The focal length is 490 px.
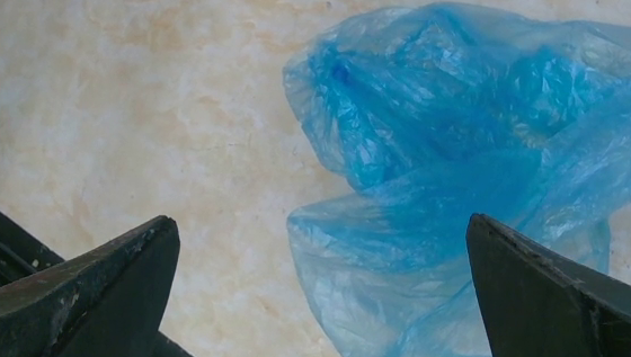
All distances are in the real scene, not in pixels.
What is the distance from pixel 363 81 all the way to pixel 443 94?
52 mm

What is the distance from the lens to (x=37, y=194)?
17.36 inches

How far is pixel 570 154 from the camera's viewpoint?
0.278m

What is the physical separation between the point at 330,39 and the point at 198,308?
0.750 feet

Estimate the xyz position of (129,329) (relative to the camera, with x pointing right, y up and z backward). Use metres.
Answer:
(-0.043, -0.035, -0.116)

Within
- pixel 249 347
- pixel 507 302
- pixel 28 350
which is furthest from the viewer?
pixel 249 347

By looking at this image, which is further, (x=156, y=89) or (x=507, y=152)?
(x=156, y=89)

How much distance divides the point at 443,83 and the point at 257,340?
231 mm

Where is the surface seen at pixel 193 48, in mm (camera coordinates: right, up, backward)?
(-103, 109, -409)

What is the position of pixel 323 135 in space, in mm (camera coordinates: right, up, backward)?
(6, 27, -309)

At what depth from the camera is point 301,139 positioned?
0.377m

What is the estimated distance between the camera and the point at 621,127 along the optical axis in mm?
252

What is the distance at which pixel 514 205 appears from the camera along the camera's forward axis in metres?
0.288

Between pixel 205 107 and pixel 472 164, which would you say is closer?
pixel 472 164

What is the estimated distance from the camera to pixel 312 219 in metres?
0.319

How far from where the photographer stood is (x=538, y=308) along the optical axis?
0.329 ft

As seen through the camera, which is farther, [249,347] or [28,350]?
[249,347]

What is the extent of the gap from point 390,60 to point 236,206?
0.166 meters

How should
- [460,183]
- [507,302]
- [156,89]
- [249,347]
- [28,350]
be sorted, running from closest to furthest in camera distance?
[28,350] < [507,302] < [460,183] < [249,347] < [156,89]

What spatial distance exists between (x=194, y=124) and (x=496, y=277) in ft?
1.054

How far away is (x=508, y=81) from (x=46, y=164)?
39.1 cm

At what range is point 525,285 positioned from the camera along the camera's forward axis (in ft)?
0.351

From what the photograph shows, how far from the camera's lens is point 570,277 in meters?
0.095
